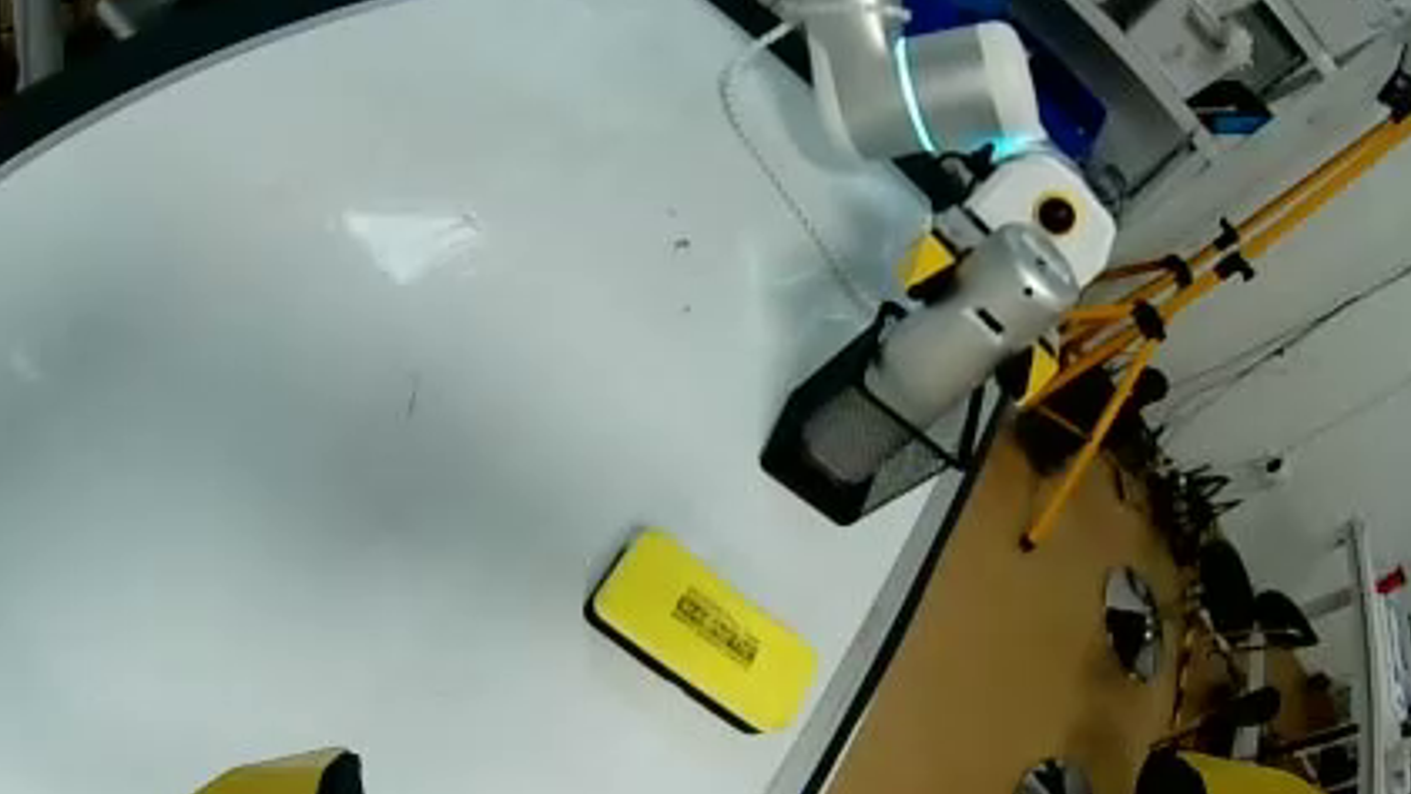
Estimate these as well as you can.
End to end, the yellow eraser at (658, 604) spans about 112 millimetres.
